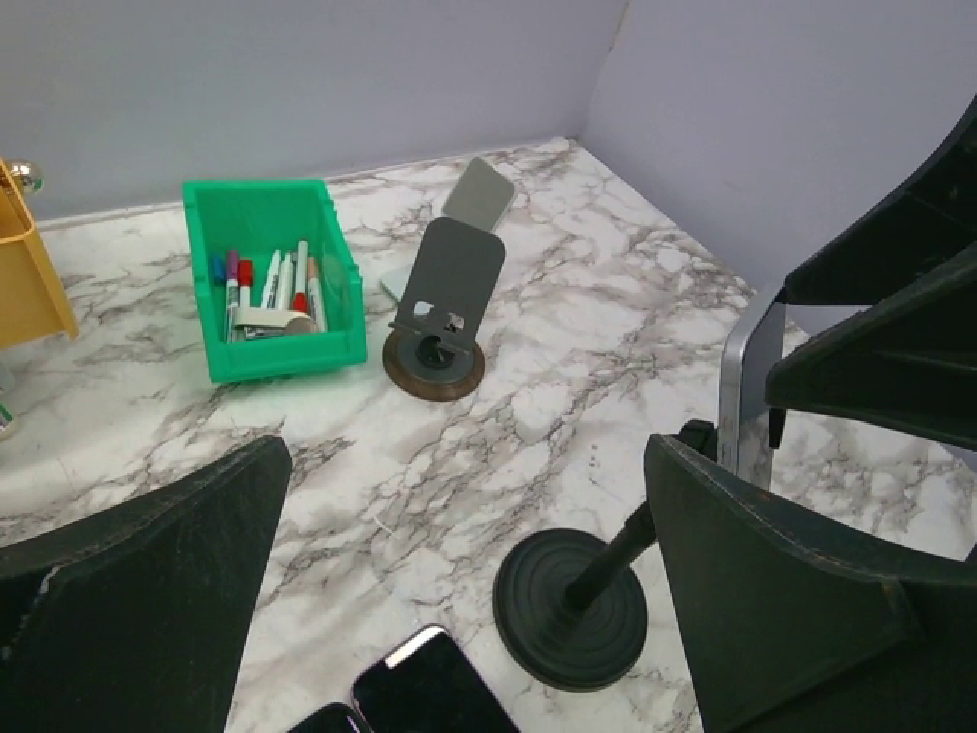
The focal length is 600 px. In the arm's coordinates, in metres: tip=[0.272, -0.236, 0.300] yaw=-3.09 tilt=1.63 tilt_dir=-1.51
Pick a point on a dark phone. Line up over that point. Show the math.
Dark phone: pixel (338, 710)
Where the gripper would land: (367, 730)
Error right in the picture ≈ -0.019 m
Error up in the picture ≈ 0.007 m
Picture right, in the arm's axes = (cos(yaw), sin(yaw)) = (cos(-3.09), sin(-3.09)) = (-0.999, -0.052)
Picture up, in the arm's axes = (-sin(yaw), cos(yaw)) = (0.052, -0.999)
Move = error right × picture right + error up × picture up = -0.019 × (-0.999, -0.052) + 0.007 × (0.052, -0.999) = (0.019, -0.006) m
Goal = tip + move = (0.272, -0.236) + (0.019, -0.006) = (0.291, -0.242) m
Length of the move = √(0.019² + (-0.006)²) = 0.01992 m
Lined up before the move (within 0.02 m)? 0.01992 < 0.02, so yes
